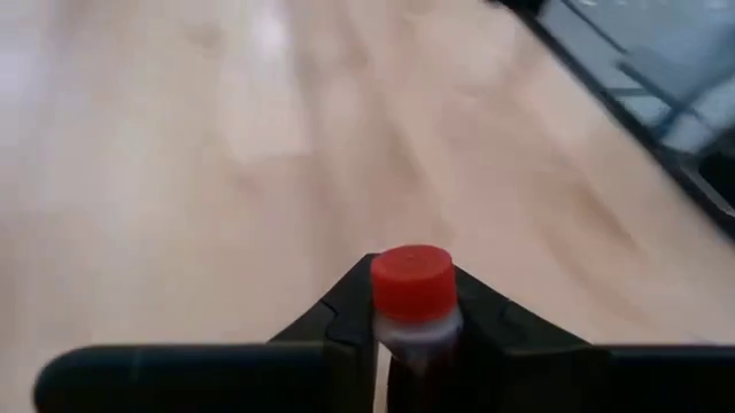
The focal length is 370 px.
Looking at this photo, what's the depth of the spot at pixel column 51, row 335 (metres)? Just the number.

0.122

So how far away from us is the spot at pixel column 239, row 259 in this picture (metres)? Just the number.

0.148

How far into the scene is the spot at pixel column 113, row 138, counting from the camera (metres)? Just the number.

0.176

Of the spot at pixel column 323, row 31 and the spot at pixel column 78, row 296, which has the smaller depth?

spot at pixel column 78, row 296

